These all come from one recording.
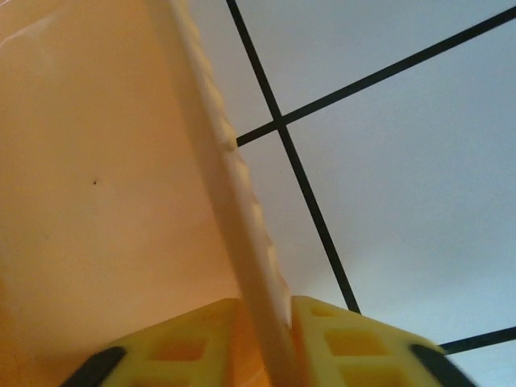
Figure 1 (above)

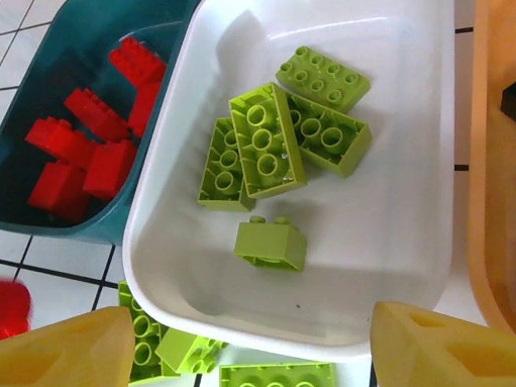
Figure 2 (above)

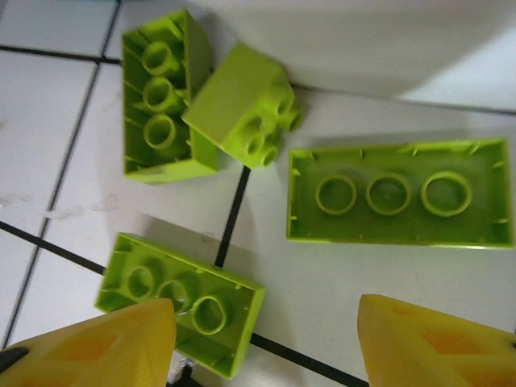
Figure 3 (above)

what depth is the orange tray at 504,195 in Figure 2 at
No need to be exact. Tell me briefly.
Looks like 21 cm.
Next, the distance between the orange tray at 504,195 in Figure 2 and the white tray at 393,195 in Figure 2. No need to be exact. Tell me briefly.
Around 5 cm.
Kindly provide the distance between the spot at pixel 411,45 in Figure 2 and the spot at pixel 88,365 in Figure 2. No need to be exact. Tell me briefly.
The distance is about 27 cm.
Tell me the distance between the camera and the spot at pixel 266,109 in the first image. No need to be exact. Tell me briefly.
I'd estimate 13 cm.
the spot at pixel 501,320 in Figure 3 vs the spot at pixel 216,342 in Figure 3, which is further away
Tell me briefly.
I'd go with the spot at pixel 216,342 in Figure 3.
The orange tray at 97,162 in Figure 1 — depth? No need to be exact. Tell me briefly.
Around 15 cm.
